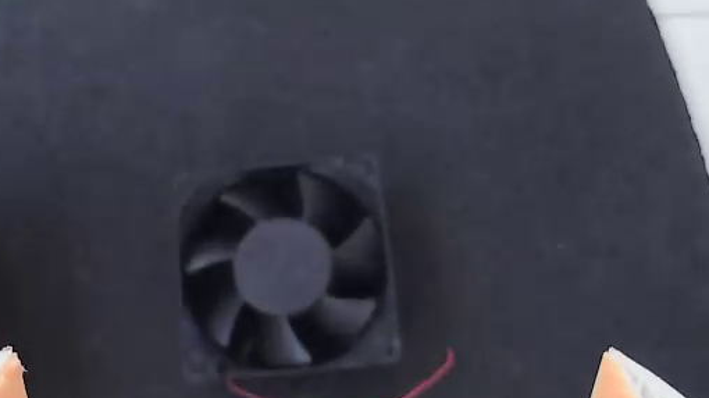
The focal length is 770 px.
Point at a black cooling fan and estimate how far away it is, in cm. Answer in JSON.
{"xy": [288, 291], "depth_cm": 32.8}
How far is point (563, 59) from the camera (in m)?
0.379
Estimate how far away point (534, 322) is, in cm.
34.6
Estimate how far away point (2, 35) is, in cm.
40.8
